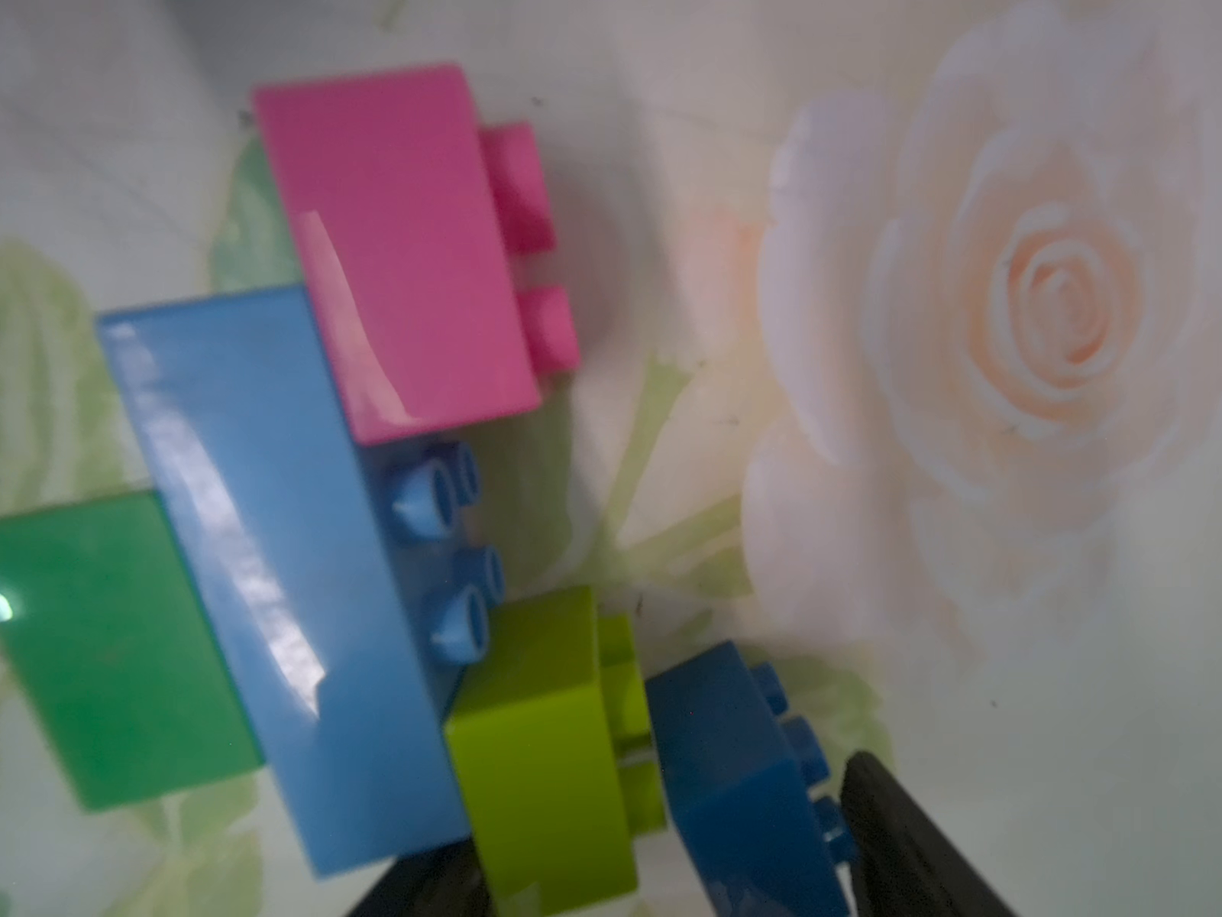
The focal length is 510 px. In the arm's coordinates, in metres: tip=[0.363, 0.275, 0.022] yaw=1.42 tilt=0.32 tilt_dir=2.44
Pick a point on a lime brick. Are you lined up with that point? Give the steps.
Lime brick: at (545, 747)
Where the gripper would land: (680, 772)
Gap right in the picture: about -0.022 m
Gap up in the picture: about 0.025 m
Picture right, in the arm's axes = (cos(yaw), sin(yaw)) = (cos(1.42), sin(1.42)) = (0.150, 0.989)
Picture up, in the arm's axes = (-sin(yaw), cos(yaw)) = (-0.989, 0.150)
Move = gap right * picture right + gap up * picture up = -0.022 * (0.150, 0.989) + 0.025 * (-0.989, 0.150) = (-0.028, -0.018) m
New position = tip + move = (0.363, 0.275) + (-0.028, -0.018) = (0.335, 0.257) m
Length of the move = sqrt((-0.028)^2 + (-0.018)^2) = 0.033 m
Lined up (within 0.02 m)? 0.033 >= 0.02, so no
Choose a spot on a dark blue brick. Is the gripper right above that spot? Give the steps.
Dark blue brick: at (744, 787)
Where the gripper would land: (680, 772)
Gap right in the picture: about 0.005 m
Gap up in the picture: about 0.015 m, after correcting for the viewing angle (in raw pixels, the point is below the landing spot)
Picture right, in the arm's axes = (cos(yaw), sin(yaw)) = (cos(1.42), sin(1.42)) = (0.150, 0.989)
Picture up, in the arm's axes = (-sin(yaw), cos(yaw)) = (-0.989, 0.150)
Move = gap right * picture right + gap up * picture up = 0.005 * (0.150, 0.989) + 0.015 * (-0.989, 0.150) = (-0.014, 0.007) m
New position = tip + move = (0.363, 0.275) + (-0.014, 0.007) = (0.349, 0.282) m
Length of the move = sqrt((-0.014)^2 + 0.007^2) = 0.016 m
Lined up (within 0.02 m)? 0.016 < 0.02, so yes
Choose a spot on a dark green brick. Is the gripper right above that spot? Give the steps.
Dark green brick: at (101, 644)
Where the gripper would land: (680, 772)
Gap right in the picture: about -0.075 m
Gap up in the picture: about 0.036 m
Picture right, in the arm's axes = (cos(yaw), sin(yaw)) = (cos(1.42), sin(1.42)) = (0.150, 0.989)
Picture up, in the arm's axes = (-sin(yaw), cos(yaw)) = (-0.989, 0.150)
Move = gap right * picture right + gap up * picture up = -0.075 * (0.150, 0.989) + 0.036 * (-0.989, 0.150) = (-0.047, -0.069) m
New position = tip + move = (0.363, 0.275) + (-0.047, -0.069) = (0.316, 0.206) m
Length of the move = sqrt((-0.047)^2 + (-0.069)^2) = 0.083 m
Lined up (within 0.02 m)? 0.083 >= 0.02, so no
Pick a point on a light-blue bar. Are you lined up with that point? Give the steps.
Light-blue bar: at (274, 556)
Where the gripper would land: (680, 772)
Gap right in the picture: about -0.052 m
Gap up in the picture: about 0.048 m
Picture right, in the arm's axes = (cos(yaw), sin(yaw)) = (cos(1.42), sin(1.42)) = (0.150, 0.989)
Picture up, in the arm's axes = (-sin(yaw), cos(yaw)) = (-0.989, 0.150)
Move = gap right * picture right + gap up * picture up = -0.052 * (0.150, 0.989) + 0.048 * (-0.989, 0.150) = (-0.055, -0.044) m
New position = tip + move = (0.363, 0.275) + (-0.055, -0.044) = (0.308, 0.231) m
Length of the move = sqrt((-0.055)^2 + (-0.044)^2) = 0.070 m
Lined up (within 0.02 m)? 0.070 >= 0.02, so no
